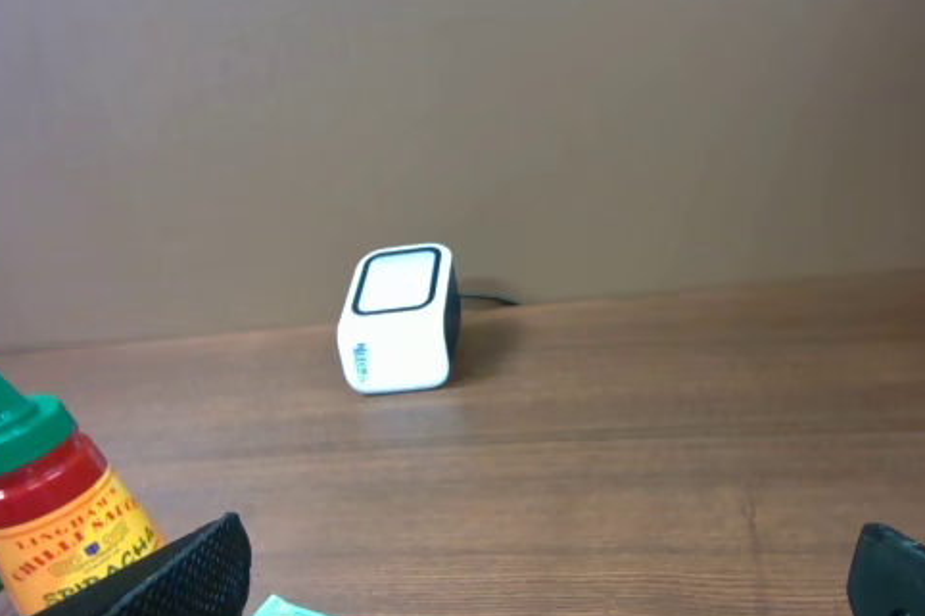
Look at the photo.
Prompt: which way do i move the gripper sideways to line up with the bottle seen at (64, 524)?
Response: left

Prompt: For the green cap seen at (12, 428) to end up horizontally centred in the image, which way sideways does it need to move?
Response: right

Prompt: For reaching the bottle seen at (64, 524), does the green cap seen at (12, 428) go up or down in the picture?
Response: down

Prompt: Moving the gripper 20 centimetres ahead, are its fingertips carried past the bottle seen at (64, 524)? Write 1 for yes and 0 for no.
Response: 1

